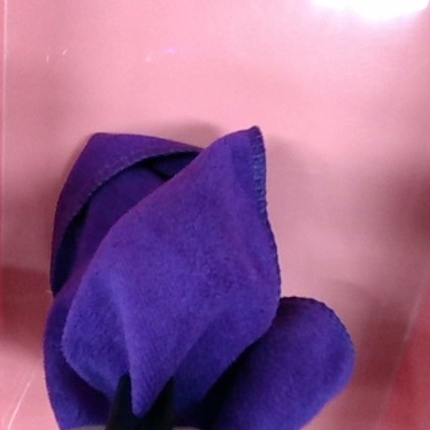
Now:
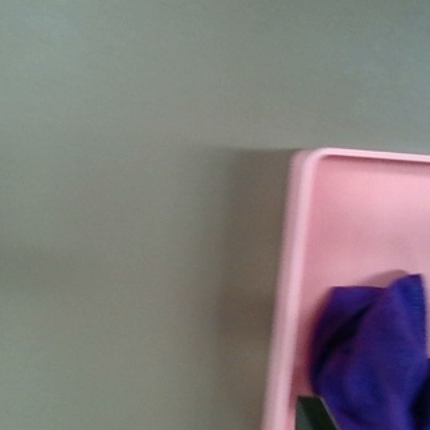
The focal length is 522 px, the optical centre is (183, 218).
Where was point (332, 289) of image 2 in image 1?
[94, 137]
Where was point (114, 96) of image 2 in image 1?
out of view
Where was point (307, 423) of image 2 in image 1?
on the gripper
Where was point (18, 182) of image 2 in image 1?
out of view
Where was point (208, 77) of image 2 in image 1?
out of view
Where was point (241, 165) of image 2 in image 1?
out of view
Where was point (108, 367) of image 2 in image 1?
out of view
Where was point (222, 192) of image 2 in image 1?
out of view
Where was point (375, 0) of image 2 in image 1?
out of view
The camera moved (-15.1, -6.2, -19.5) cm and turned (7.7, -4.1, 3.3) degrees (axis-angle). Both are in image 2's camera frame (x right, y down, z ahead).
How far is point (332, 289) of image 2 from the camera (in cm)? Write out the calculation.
Match in image 1: (94, 137)
Lens distortion: small
Corrected for the turn = (94, 137) rotated by (-7.7, 4.1, -3.3) degrees = (130, 212)
Shift in x = 130 - 332 = -202 px
Pixels from centre = 130 - 183 = -53 px
Depth = (focal length * move right - pixels from centre * move ahead) / shift = (522 * (-15.1) - (-53) * (-19.5)) / (-202) = (-7882.2 - 1033.5) / (-202) = -8915.7 / (-202) = 44.1 cm
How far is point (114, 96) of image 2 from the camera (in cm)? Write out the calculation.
Match in image 1: out of view, so can't triangulate
Depth by eye: about 41.3 cm
